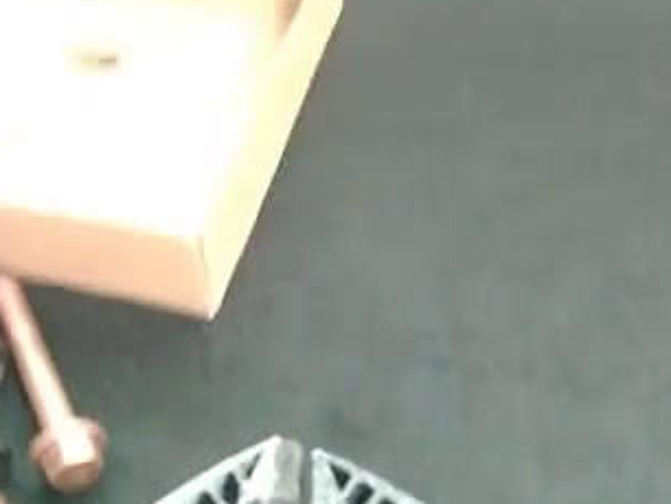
- more remote of point (479, 441) and the box at pixel (262, 158): the box at pixel (262, 158)
- estimated depth of point (448, 338): 11.8 inches
- point (71, 220) depth value: 11.3 inches
- point (593, 193) distance from viewpoint: 13.2 inches
- measured depth of point (237, 255): 12.5 inches
- range to point (345, 130): 13.9 inches
- point (18, 150) camera depth: 13.6 inches
